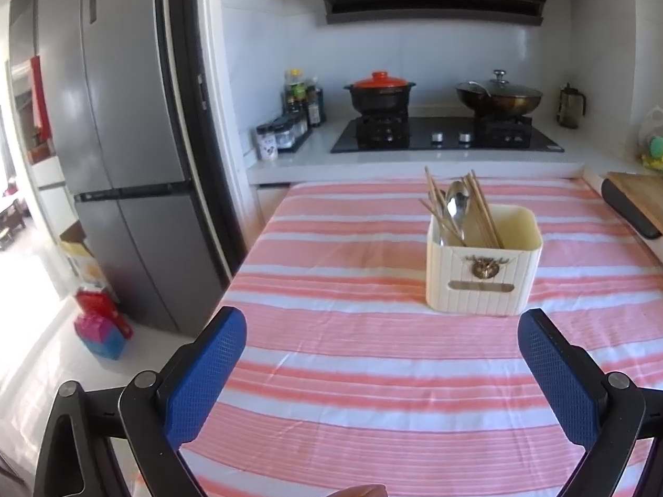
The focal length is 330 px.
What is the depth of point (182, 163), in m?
0.852
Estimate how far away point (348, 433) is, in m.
0.313
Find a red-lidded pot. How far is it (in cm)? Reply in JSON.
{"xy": [378, 94], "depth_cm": 102.1}
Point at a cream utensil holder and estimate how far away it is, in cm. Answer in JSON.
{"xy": [483, 281], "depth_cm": 42.9}
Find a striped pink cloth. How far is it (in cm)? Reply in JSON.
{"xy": [352, 383], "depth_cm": 37.6}
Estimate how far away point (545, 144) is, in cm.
97.5
